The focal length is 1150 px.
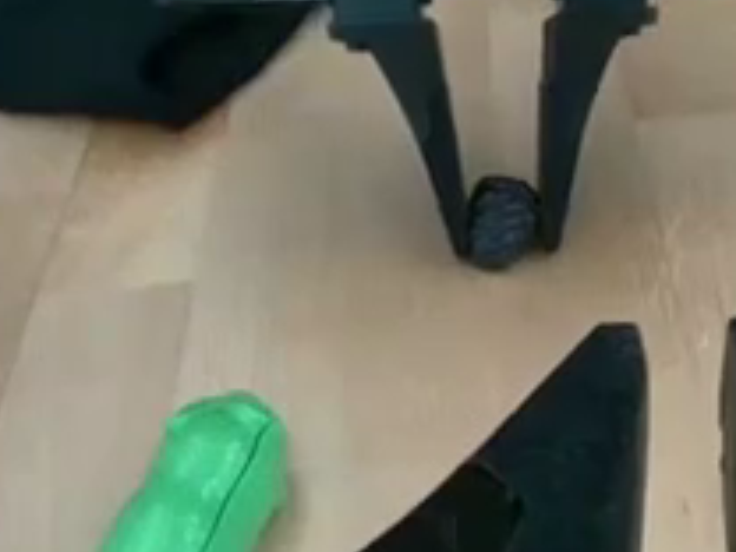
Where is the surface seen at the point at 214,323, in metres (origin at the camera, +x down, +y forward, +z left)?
(0.013, 0.343, 0.042)

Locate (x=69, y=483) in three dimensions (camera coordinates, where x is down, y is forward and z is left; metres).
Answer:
(0.051, 0.311, 0.073)

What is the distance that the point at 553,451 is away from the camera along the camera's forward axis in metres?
0.077

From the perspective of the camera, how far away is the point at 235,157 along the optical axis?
397 mm

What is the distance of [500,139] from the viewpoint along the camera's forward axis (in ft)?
1.258

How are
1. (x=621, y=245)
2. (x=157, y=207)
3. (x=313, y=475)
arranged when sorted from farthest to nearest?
(x=157, y=207)
(x=621, y=245)
(x=313, y=475)

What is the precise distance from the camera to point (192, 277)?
1.173 feet

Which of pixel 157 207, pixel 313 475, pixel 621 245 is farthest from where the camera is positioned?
pixel 157 207

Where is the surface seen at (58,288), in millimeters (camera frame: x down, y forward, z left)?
(3, 364, 89)

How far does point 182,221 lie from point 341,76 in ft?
0.278

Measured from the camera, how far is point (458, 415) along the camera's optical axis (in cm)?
30.6

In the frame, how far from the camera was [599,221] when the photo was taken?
0.348 metres

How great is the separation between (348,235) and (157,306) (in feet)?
0.194

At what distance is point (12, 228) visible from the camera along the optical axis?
386 mm

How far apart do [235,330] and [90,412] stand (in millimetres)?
43

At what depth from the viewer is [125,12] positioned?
435mm

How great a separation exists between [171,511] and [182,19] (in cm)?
21.4

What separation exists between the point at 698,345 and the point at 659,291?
0.023 m

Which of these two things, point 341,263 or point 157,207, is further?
point 157,207

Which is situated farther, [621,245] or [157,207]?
[157,207]

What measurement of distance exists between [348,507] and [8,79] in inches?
8.82

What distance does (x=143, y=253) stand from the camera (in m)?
0.368
